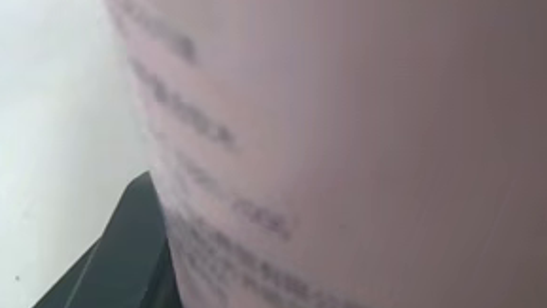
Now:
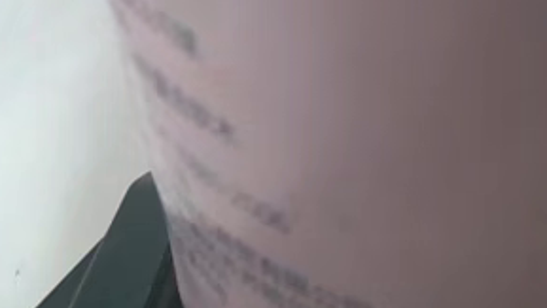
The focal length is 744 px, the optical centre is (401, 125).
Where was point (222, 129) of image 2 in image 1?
[221, 136]
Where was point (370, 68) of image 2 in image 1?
[372, 67]
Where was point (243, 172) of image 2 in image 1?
[243, 180]
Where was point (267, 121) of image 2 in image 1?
[267, 126]
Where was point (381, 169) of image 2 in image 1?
[387, 172]
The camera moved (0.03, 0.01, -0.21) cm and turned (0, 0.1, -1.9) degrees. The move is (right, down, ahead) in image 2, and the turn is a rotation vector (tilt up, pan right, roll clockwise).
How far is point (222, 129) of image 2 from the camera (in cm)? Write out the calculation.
In image 1: (221, 136)
Lens distortion: small
Corrected for the turn = (221, 136) rotated by (0, -0.1, 1.9) degrees = (219, 130)
Shift in x = 219 - 222 = -3 px, too small to triangulate
Depth ≈ 5.3 cm
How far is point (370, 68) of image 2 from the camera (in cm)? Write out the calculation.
In image 1: (372, 67)
Lens distortion: small
Corrected for the turn = (372, 67) rotated by (0, -0.1, 1.9) degrees = (373, 66)
Shift in x = 373 - 370 = 3 px, too small to triangulate
Depth ≈ 4.5 cm
